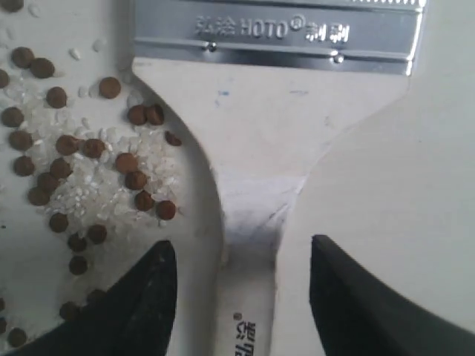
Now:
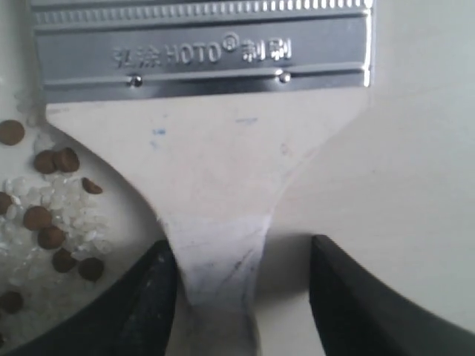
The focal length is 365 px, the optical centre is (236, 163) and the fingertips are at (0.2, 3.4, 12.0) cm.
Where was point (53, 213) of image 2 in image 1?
[139, 160]
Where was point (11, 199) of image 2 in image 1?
[104, 146]
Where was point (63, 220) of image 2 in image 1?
[147, 166]
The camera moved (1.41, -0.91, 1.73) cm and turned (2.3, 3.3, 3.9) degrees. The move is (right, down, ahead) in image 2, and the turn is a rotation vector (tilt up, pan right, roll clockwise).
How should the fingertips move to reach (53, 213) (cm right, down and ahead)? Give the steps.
In image 1: (139, 160)
Lens distortion: small
With the camera's turn undone = (139, 160) rotated by (-2.3, -3.3, -3.9) degrees = (117, 182)
Parallax in x = 117 - 53 = 64 px
Pixels from centre = 117 - 236 = -119 px
Depth = (focal length * move right - pixels from centre * move ahead) / parallax = (365 * 1.41 - (-119) * 1.73) / 64 = (514.65 - (-205.87)) / 64 = 720.52 / 64 = 11.3 cm
Right of the camera = (x - centre x) * depth / focal length = (53 - 236) * 11.3 / 365 = -5.7 cm
Down from the camera = (y - centre y) * depth / focal length = (213 - 163) * 11.3 / 365 = 1.5 cm
From the fingertips = (right, down, depth) - fingertips = (-5.7, 1.5, 11.3) - (0.2, 3.4, 12.0) = (-5.9, -1.9, -0.7) cm
Between the fingers? no
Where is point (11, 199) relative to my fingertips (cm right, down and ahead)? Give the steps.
In image 1: (104, 146)
Lens distortion: small
With the camera's turn undone = (104, 146) rotated by (-2.3, -3.3, -3.9) degrees = (79, 170)
Parallax in x = 79 - 11 = 68 px
Pixels from centre = 79 - 236 = -157 px
Depth = (focal length * move right - pixels from centre * move ahead) / parallax = (365 * 1.41 - (-157) * 1.73) / 68 = (514.65 - (-271.61)) / 68 = 786.26 / 68 = 11.6 cm
Right of the camera = (x - centre x) * depth / focal length = (11 - 236) * 11.6 / 365 = -7.2 cm
Down from the camera = (y - centre y) * depth / focal length = (199 - 163) * 11.6 / 365 = 1.1 cm
From the fingertips = (right, down, depth) - fingertips = (-7.2, 1.1, 11.6) - (0.2, 3.4, 12.0) = (-7.4, -2.3, -0.4) cm
Between the fingers? no
